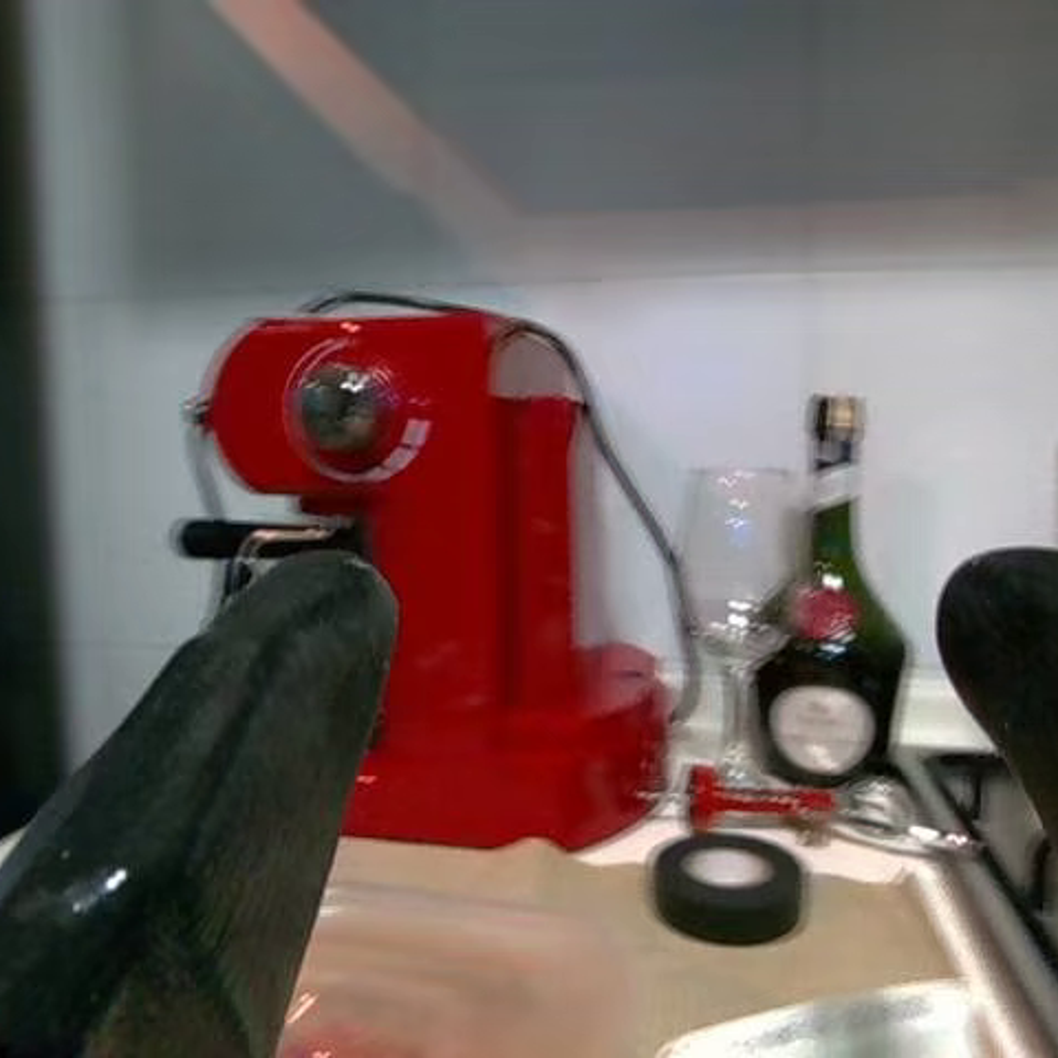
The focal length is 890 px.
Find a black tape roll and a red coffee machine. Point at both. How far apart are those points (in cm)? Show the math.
Black tape roll: pixel (721, 887), depth ≈ 39.4 cm
Red coffee machine: pixel (422, 435), depth ≈ 45.7 cm
Gap in the image plane ≈ 25.3 cm
Depth gap = 45.7 − 39.4 = 6.3 cm
Straight-line distance = √(gap in the image plane² + depth gap²) = √(25.3² + 6.3²) = 26.1 cm
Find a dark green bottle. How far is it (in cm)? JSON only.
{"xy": [829, 688], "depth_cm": 51.6}
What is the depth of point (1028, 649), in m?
0.085
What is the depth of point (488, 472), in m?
0.458
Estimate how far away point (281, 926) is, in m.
0.069
